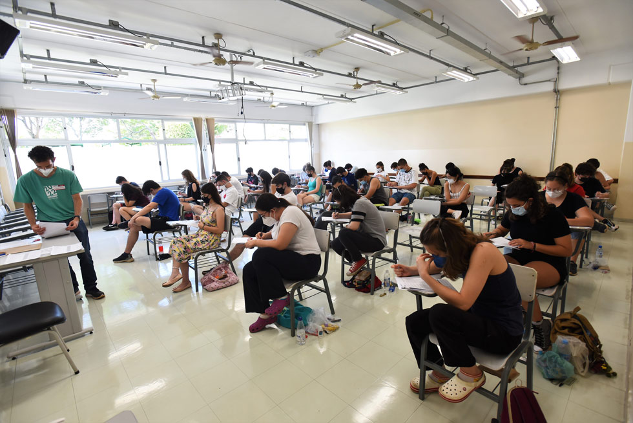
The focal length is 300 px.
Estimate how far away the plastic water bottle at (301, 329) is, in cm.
246.1
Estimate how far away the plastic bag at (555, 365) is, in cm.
193.7
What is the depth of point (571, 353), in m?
1.983
